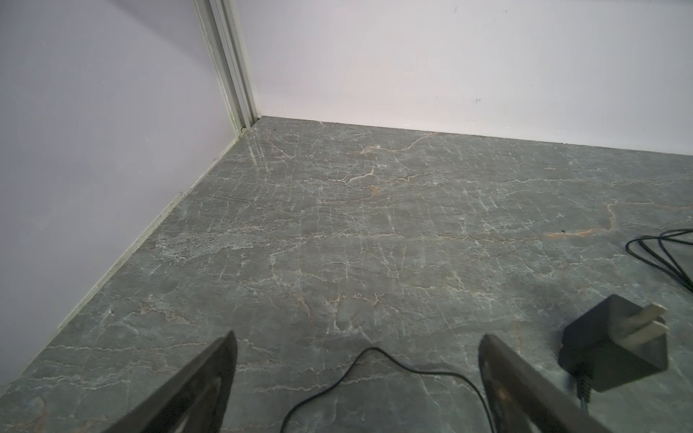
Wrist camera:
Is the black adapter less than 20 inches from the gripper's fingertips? yes
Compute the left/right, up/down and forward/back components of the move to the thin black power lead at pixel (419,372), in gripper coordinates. right 1.9 inches, down 3.1 inches, forward 1.7 inches
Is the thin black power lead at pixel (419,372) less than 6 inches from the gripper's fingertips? yes
